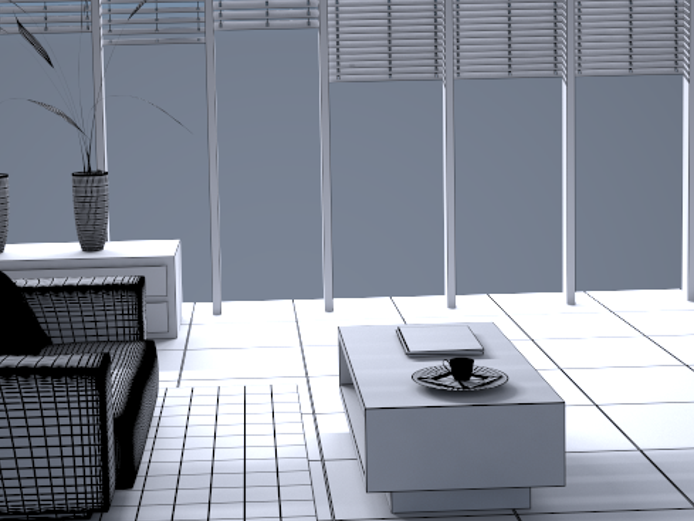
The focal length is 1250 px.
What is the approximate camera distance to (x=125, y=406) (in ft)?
14.5

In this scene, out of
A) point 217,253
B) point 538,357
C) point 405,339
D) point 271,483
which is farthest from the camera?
point 217,253

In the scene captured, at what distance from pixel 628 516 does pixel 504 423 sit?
52 centimetres

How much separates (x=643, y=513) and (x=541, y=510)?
330 mm

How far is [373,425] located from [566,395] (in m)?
1.76

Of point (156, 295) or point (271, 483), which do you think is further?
point (156, 295)

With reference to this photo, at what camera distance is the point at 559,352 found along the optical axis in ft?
20.9

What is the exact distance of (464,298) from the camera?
7714 mm

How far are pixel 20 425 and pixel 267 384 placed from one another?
197 cm

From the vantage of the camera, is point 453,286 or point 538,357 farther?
point 453,286

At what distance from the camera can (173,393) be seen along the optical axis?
5.69m

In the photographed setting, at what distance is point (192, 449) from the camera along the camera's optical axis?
4.91 meters

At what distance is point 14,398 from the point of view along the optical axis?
13.1ft

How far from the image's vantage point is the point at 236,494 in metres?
4.43

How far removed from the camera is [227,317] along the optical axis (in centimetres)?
728

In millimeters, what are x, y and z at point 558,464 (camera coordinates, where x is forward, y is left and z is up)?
(4166, -683, -658)

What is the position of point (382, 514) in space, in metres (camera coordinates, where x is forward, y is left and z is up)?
(4.24, -0.11, -0.84)

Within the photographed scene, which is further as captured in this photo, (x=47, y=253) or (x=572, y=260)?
(x=572, y=260)

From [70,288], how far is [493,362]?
188 centimetres

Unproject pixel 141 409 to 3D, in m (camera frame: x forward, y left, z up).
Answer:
(4.55, 0.75, -0.54)

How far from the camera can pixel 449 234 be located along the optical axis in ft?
24.2

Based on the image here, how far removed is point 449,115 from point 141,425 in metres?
3.39

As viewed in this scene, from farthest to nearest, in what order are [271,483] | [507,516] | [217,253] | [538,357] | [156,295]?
[217,253] → [156,295] → [538,357] → [271,483] → [507,516]
